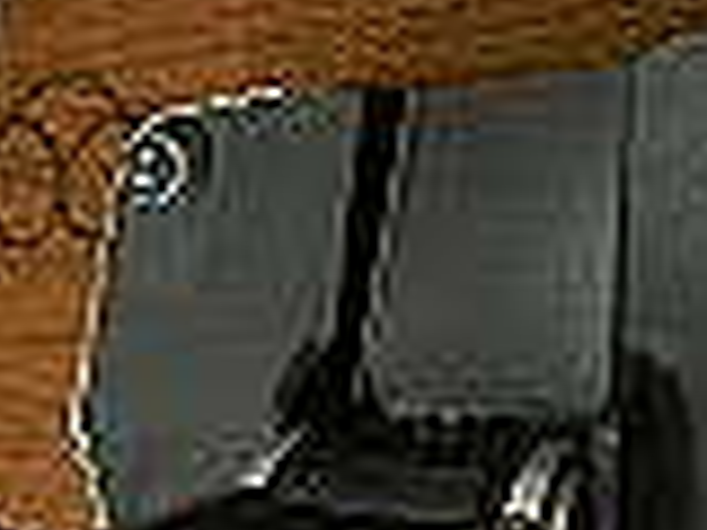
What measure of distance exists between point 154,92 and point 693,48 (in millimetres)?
729

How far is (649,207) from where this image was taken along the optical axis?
42.7 cm

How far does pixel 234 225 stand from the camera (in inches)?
23.76

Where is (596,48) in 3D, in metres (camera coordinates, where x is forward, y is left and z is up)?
(0.688, -0.215, 0.194)

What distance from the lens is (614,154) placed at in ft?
1.614

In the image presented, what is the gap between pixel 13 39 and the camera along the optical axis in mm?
1162

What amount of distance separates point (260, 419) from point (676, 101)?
0.332 meters

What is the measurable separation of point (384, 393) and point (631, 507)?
0.637 feet

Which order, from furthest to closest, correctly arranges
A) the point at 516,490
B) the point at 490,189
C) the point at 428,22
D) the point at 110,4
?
1. the point at 110,4
2. the point at 428,22
3. the point at 490,189
4. the point at 516,490

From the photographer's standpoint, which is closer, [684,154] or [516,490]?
[516,490]

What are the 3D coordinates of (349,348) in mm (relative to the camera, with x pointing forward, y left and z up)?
(538, 1, -56)

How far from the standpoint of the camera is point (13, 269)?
111.1cm

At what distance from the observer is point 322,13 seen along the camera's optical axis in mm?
867

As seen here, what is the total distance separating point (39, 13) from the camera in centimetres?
113.0

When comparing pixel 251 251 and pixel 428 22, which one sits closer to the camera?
pixel 251 251

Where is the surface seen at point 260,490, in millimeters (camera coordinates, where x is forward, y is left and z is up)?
(414, 44, -113)

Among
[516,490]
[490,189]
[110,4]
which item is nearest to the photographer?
[516,490]

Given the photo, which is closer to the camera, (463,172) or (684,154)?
(684,154)

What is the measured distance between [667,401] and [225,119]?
0.393m

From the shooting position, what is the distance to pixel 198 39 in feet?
3.194

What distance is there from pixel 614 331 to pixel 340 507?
187mm

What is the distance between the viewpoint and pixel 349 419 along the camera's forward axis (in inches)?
21.11

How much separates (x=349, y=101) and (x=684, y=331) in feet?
0.945
